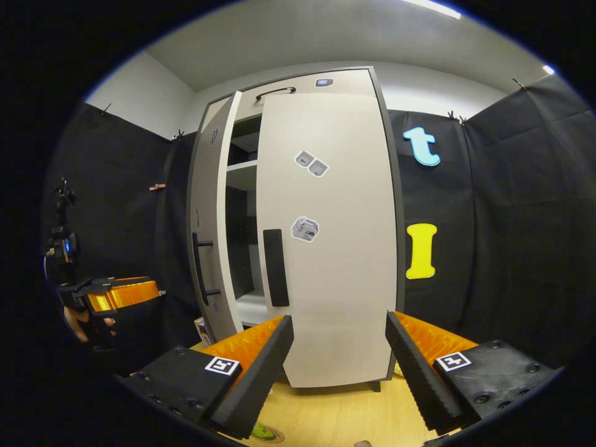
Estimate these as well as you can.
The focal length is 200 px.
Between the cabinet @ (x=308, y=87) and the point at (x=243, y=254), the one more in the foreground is the cabinet @ (x=308, y=87).
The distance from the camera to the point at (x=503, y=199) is 57.7 centimeters.
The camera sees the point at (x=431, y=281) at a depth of 88.5 centimeters.
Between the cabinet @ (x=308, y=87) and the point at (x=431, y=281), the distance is 117.8 centimeters.
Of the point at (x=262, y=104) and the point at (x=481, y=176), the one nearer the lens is the point at (x=262, y=104).
